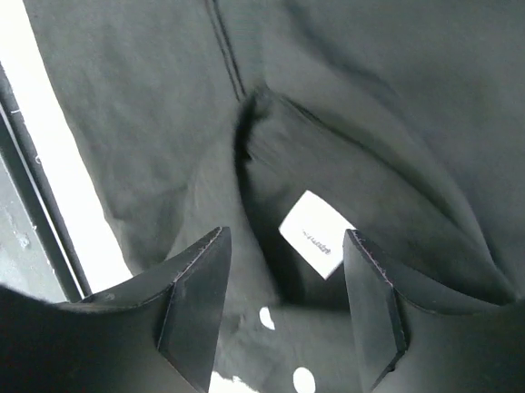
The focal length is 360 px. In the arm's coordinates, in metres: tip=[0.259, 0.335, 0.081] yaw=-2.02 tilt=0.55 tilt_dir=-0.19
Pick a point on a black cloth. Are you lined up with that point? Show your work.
Black cloth: pixel (414, 99)
Where the gripper would land: (296, 206)
Offset right in the image ~ 0.054 m
Offset up in the image ~ 0.053 m
Image right, in the arm's axes = (cos(yaw), sin(yaw)) = (cos(-2.02), sin(-2.02)) = (-0.434, -0.901)
Image up, in the arm's axes = (-sin(yaw), cos(yaw)) = (0.901, -0.434)
Move = offset right * image right + offset up * image up = 0.054 * (-0.434, -0.901) + 0.053 * (0.901, -0.434) = (0.024, -0.072) m
Target = tip + move = (0.259, 0.335) + (0.024, -0.072) = (0.283, 0.263) m
Length of the move = sqrt(0.024**2 + (-0.072)**2) = 0.076 m
Lined up (within 0.02 m)? 0.076 >= 0.02, so no
